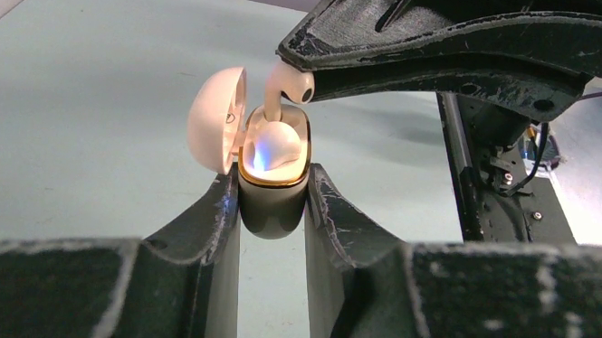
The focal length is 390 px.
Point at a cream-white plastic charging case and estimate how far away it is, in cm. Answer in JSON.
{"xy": [219, 140], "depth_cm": 11.6}
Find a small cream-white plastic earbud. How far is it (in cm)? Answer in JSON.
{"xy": [278, 142], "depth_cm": 12.1}
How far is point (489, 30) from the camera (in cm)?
13.3
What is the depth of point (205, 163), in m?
0.120
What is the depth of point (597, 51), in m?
0.134
